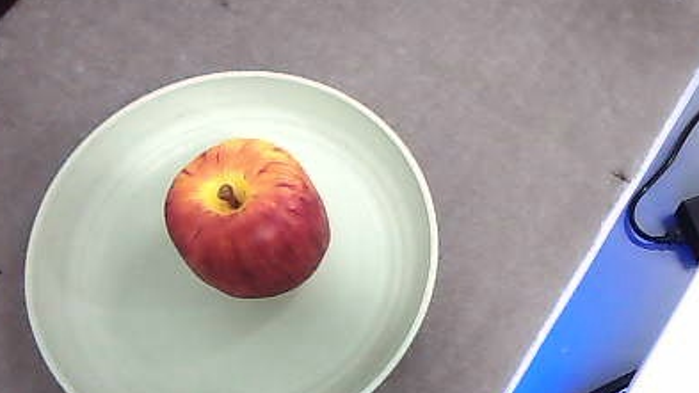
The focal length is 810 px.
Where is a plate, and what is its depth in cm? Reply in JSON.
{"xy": [192, 370], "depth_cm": 40.4}
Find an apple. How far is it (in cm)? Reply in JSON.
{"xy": [248, 221], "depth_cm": 35.5}
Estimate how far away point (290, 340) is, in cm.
40.8
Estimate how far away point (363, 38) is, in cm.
47.5
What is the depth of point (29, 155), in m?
0.45
